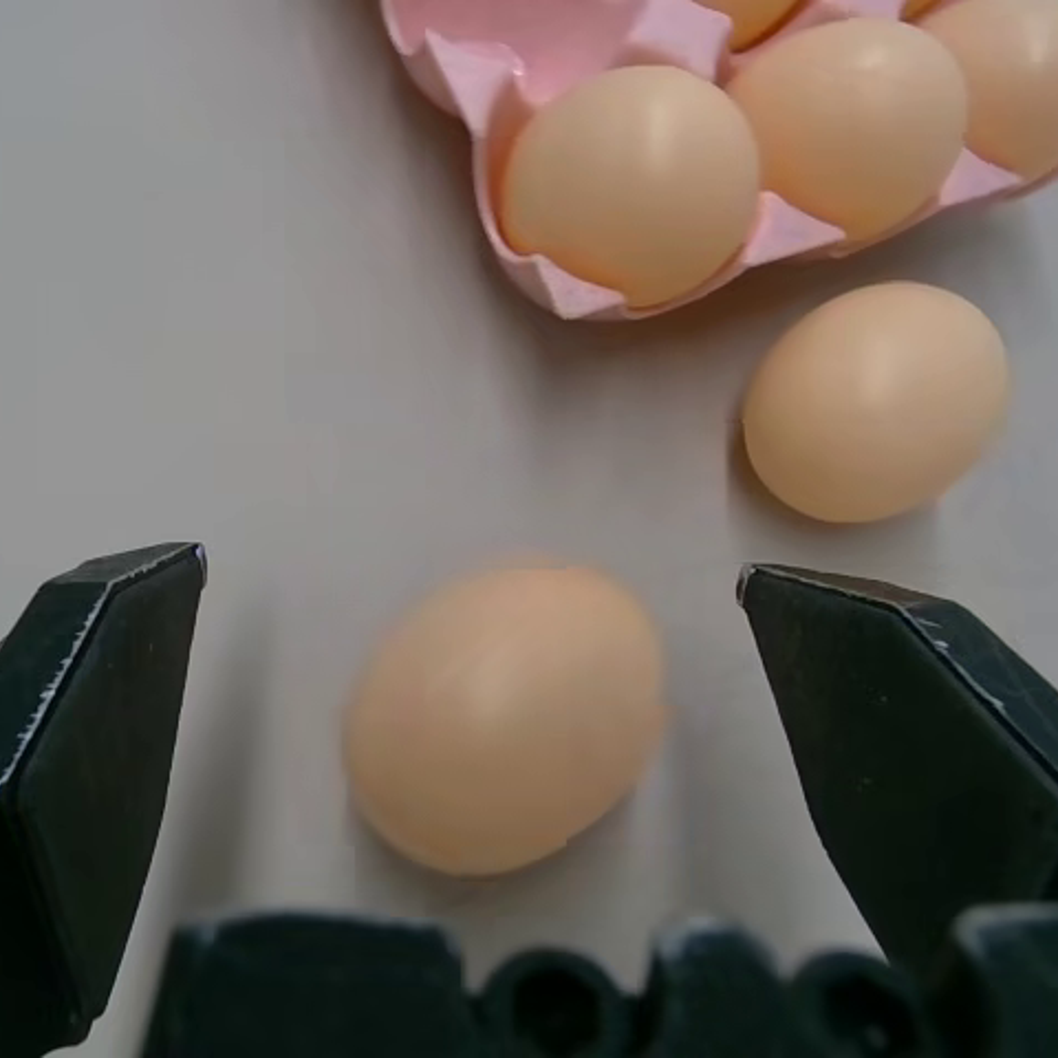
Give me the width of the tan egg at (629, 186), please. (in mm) 40 mm
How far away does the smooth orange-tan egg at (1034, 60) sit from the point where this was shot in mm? 159 mm or so.
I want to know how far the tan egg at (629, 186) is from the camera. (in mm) Its depth is about 134 mm.
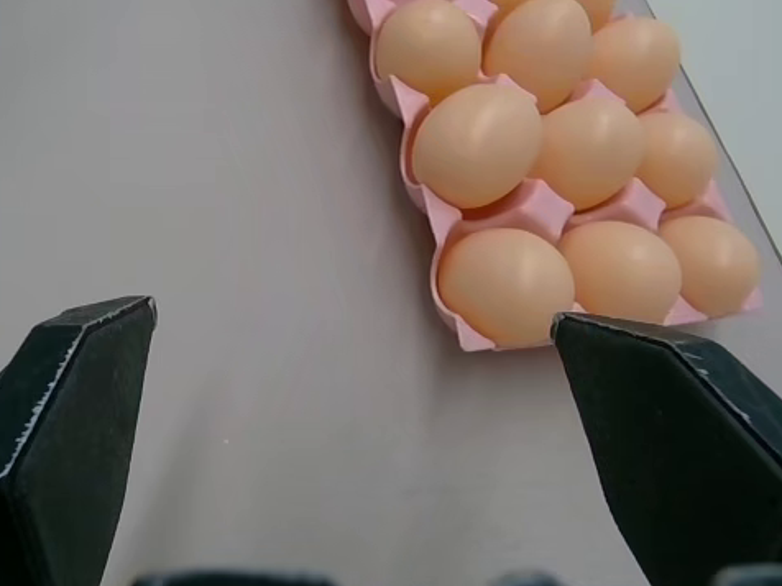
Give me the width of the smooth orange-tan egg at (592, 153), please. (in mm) 37 mm
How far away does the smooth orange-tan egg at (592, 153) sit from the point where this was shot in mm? 231 mm or so.
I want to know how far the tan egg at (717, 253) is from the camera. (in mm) Its depth is about 231 mm.
